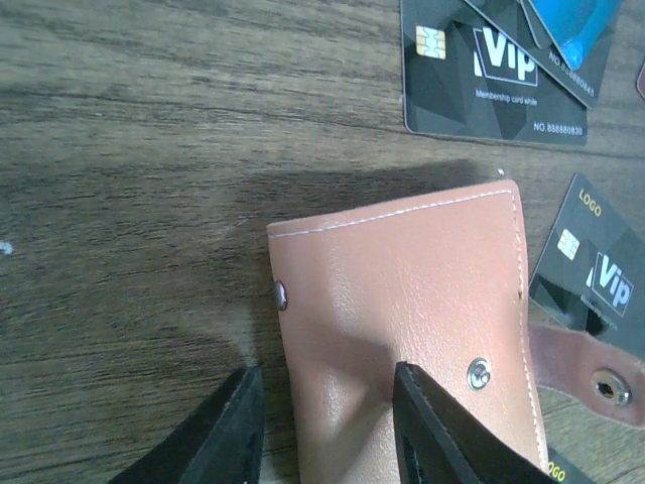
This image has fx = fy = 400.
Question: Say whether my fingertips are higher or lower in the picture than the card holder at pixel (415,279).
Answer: lower

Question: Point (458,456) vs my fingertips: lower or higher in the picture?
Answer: lower

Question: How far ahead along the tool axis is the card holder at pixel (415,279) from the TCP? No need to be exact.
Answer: 15 mm

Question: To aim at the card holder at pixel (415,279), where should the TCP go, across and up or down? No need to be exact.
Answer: 22 mm right / 22 mm up

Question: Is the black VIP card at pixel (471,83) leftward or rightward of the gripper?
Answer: right

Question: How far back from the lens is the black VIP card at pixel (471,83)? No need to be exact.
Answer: 125 mm

